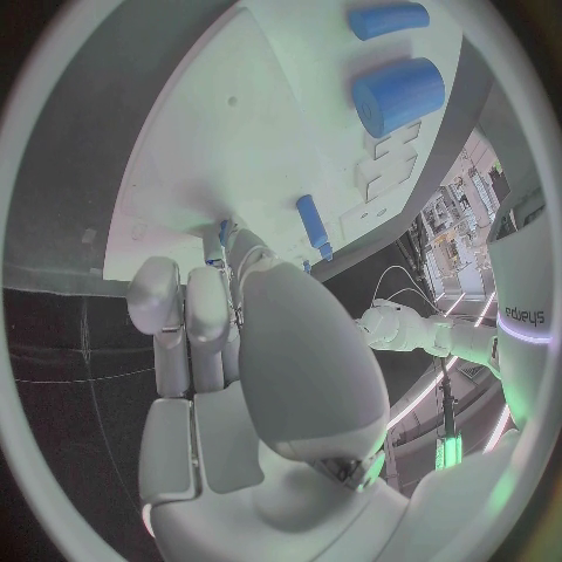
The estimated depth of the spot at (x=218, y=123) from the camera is 7.1 cm.
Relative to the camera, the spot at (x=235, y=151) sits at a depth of 9.2 cm.
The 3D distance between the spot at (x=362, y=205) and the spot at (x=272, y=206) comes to 14.5 cm.
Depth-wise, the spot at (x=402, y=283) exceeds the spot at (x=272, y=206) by 49.2 cm.
